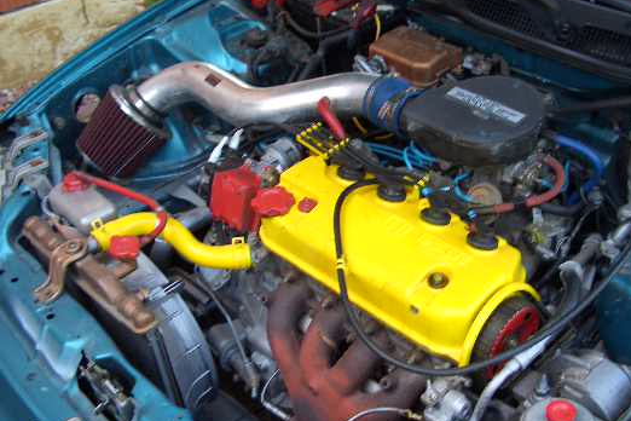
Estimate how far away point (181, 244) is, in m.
1.16
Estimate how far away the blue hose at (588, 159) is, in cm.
137.0
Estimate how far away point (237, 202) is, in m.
1.19
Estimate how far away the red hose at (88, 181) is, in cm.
121.5
